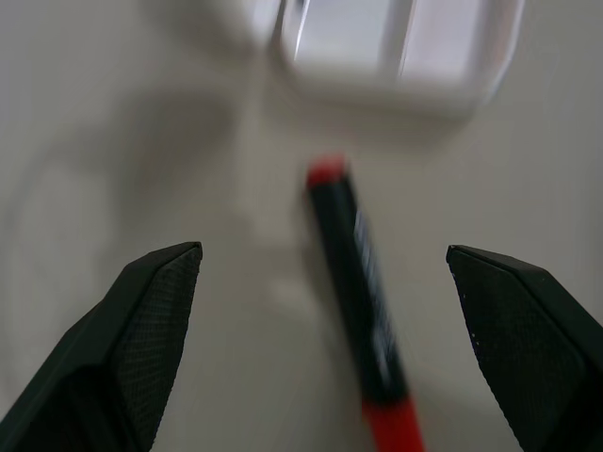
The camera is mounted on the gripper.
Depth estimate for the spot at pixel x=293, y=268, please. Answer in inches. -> 5.8 inches
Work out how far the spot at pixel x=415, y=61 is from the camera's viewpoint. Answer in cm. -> 14.5 centimeters
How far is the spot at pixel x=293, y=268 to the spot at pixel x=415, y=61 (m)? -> 0.095 meters
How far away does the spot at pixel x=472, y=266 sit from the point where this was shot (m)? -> 0.089 meters
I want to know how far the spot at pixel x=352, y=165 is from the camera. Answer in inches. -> 5.8 inches
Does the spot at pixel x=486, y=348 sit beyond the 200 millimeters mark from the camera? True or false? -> False
